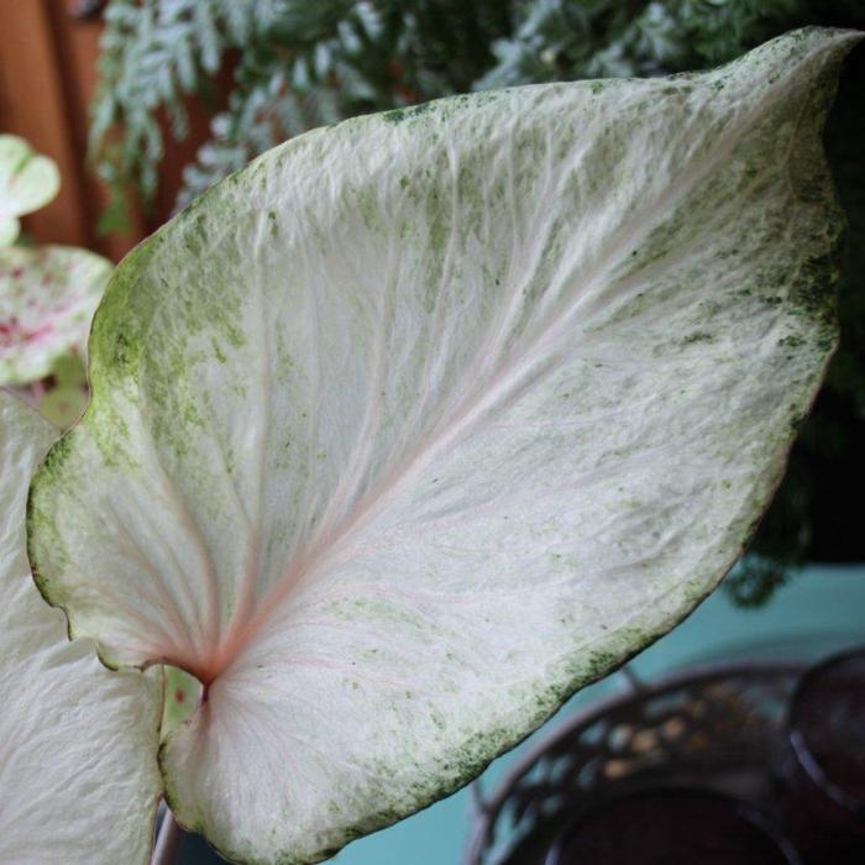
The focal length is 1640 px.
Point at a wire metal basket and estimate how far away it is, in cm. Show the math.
Location: (640, 753)
Endpoints: (475, 824), (803, 669)
Size in pixels = sqrt((803 - 475)^2 + (824 - 669)^2) = 363 px
Real size ≈ 21.0 cm
Depth = focal length * real size / size in pixels = 1640 * 21.0 / 363 = 94.9 cm
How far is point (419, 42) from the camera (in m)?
0.948
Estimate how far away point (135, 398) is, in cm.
59.0
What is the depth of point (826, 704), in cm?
89.7
